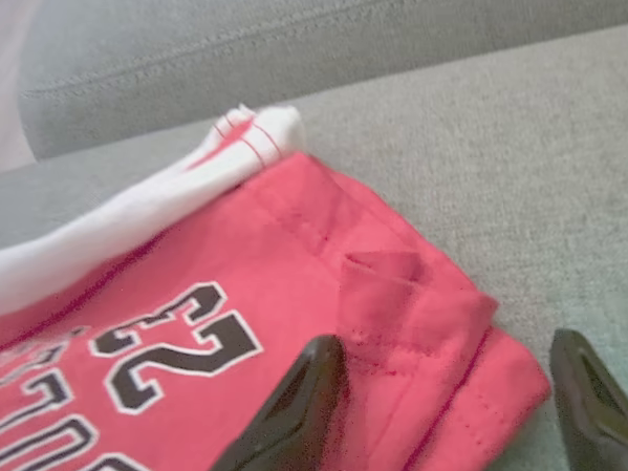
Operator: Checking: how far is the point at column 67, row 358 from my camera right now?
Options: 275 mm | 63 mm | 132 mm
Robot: 132 mm
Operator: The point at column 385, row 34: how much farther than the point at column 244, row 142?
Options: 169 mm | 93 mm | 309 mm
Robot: 169 mm
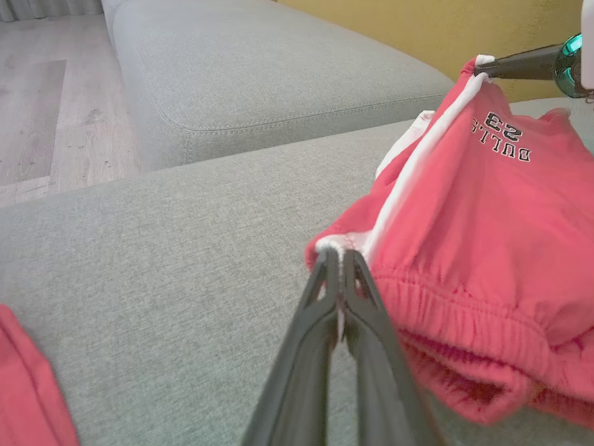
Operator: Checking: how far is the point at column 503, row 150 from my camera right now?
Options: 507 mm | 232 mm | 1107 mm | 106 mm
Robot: 232 mm
